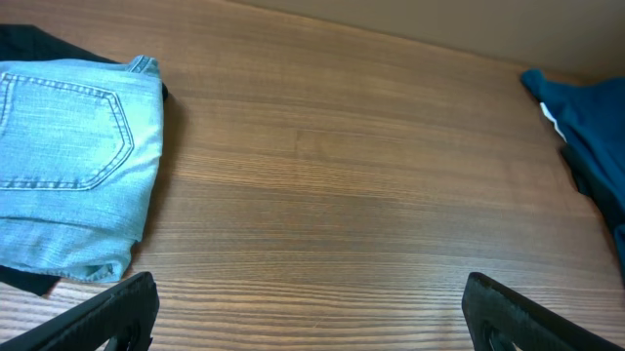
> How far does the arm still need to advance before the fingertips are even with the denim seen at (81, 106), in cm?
About 26.1 centimetres
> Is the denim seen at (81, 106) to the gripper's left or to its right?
Left
